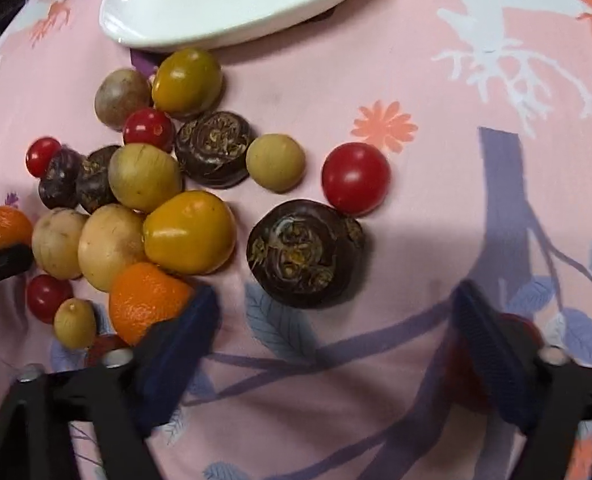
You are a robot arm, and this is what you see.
The camera is separated from point (588,415) by 2.0 in.
The real-world distance between point (473,63) and point (154,216) is approximately 7.5 in.
Seen from the camera, point (473,63) lies at a depth of 6.5 in.
Point (154,216) lies at roughly 5.8 in from the camera.
The camera sees point (80,263) at a depth of 6.2 in.
A straight line from point (588,415) to point (181,209) would be 6.1 in long.
